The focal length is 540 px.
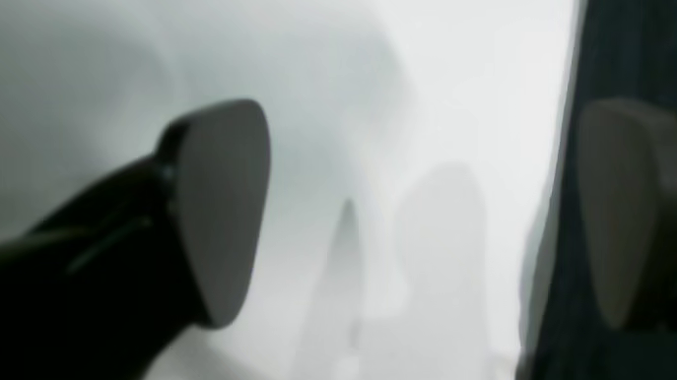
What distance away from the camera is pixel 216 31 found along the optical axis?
0.199 m

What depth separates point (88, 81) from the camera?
20.8cm

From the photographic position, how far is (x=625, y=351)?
0.534 ft

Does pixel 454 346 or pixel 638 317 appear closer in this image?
pixel 638 317

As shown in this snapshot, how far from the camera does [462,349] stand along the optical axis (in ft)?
0.580

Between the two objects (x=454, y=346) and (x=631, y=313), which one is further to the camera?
(x=454, y=346)

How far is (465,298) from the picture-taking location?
17.7 centimetres

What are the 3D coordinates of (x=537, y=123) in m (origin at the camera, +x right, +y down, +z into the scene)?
(0.068, -0.022, 0.173)

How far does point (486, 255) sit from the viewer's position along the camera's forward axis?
17.6 cm

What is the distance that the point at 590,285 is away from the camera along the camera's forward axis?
0.542 feet

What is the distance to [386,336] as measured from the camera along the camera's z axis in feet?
0.597

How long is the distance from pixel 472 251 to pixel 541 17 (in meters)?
0.085

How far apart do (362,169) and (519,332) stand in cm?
7.5

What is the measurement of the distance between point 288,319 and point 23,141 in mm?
115

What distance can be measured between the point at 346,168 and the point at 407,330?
58mm

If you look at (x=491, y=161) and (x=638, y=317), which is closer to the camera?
(x=638, y=317)

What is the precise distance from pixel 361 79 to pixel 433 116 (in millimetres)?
29

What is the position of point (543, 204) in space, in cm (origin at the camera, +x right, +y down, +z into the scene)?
(6.8, 0.5, 17.2)

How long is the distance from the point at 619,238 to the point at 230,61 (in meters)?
0.154

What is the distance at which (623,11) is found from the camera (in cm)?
16.6

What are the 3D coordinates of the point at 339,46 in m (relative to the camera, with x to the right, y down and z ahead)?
(0.001, -0.051, 0.189)
